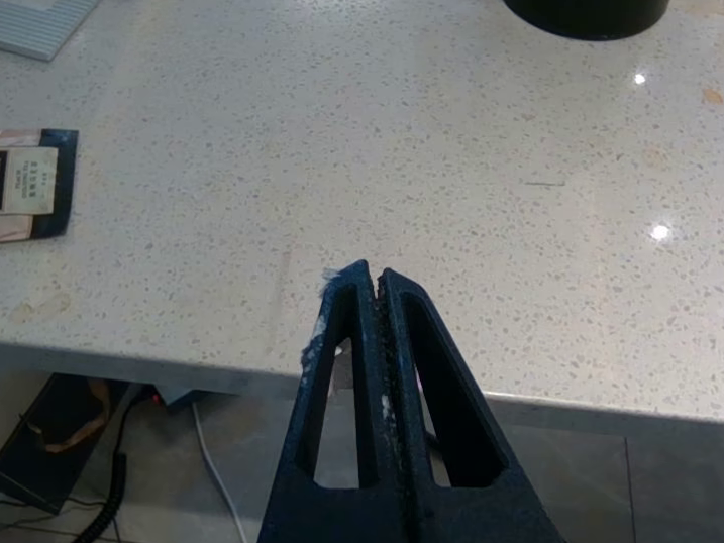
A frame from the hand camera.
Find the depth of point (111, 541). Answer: Roughly 40.2in.
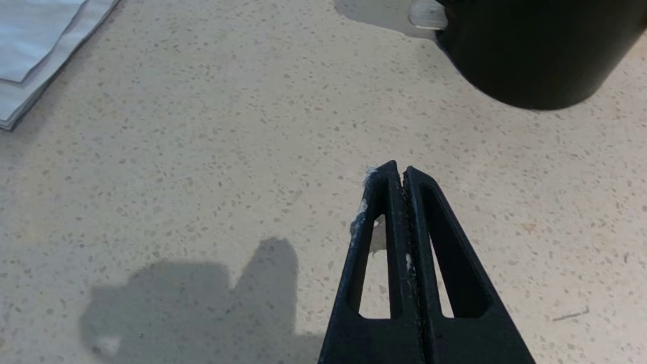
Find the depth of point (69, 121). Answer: Roughly 12.5in.
